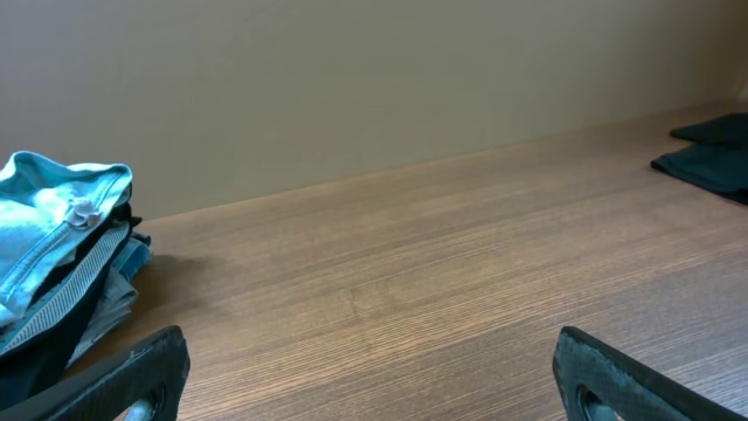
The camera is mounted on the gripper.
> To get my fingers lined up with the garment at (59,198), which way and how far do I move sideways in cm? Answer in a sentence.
The left-right offset of the garment at (59,198) with respect to the end effector is 26.5 cm left.
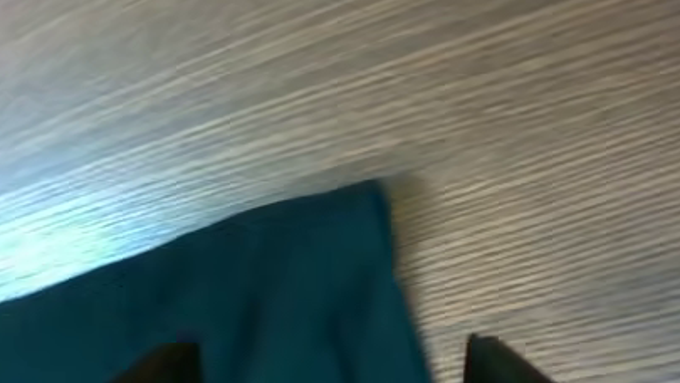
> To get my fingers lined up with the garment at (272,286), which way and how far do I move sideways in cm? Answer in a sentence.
The left-right offset of the garment with respect to the end effector is 2.1 cm left.
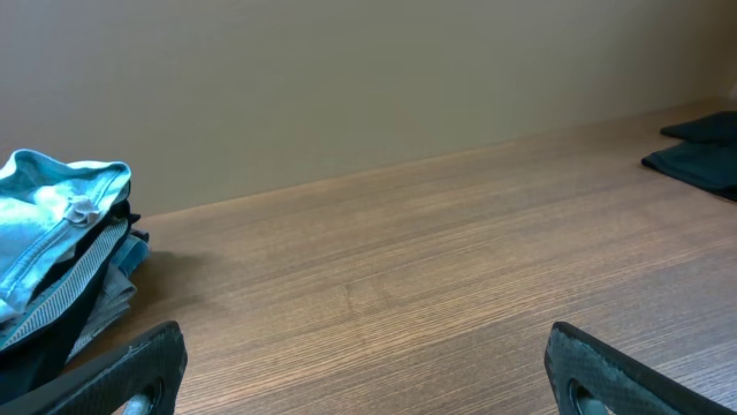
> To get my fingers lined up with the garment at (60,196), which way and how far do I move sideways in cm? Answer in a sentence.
The left-right offset of the garment at (60,196) with respect to the end effector is 26.3 cm left.
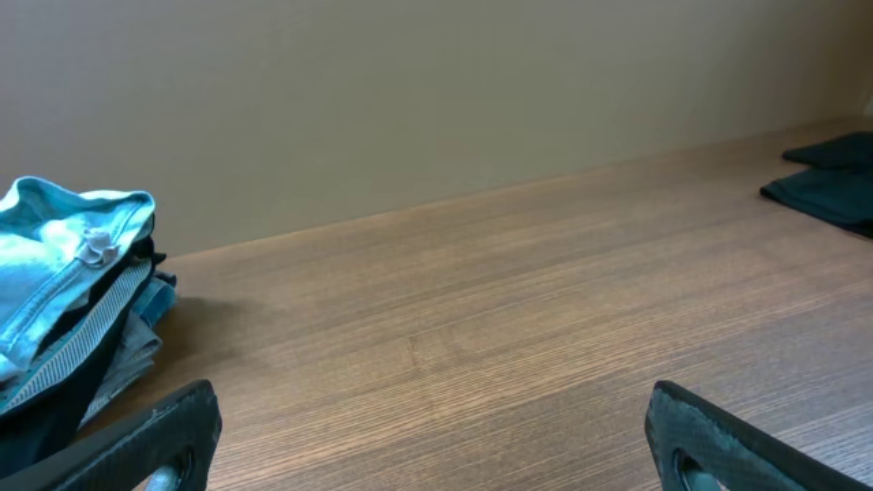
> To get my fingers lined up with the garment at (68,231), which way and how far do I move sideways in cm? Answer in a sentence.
The left-right offset of the garment at (68,231) with respect to the end effector is 26.5 cm left.
